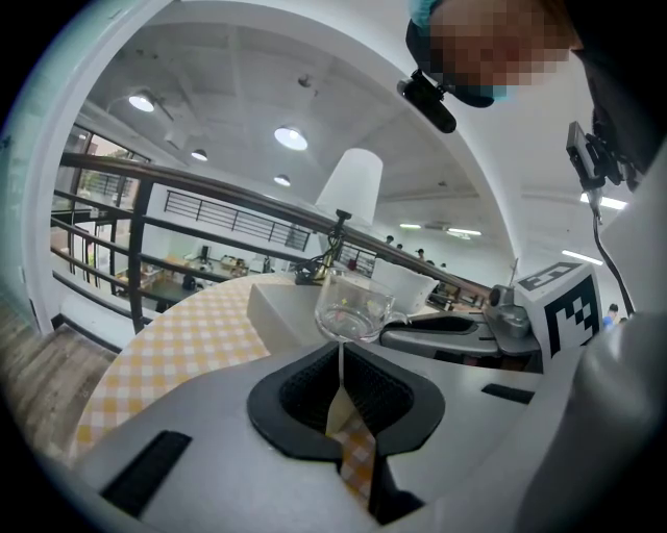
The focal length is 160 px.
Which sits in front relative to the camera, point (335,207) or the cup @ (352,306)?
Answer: The cup @ (352,306) is in front.
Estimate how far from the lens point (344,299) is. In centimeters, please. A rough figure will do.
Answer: I'd say 14 cm.
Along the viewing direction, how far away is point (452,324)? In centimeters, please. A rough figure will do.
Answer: Depth: 14 cm.
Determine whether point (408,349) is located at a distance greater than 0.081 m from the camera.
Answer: yes
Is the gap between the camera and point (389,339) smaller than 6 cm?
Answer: no
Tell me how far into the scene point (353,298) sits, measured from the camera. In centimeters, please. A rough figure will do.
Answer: It's 13 cm away.
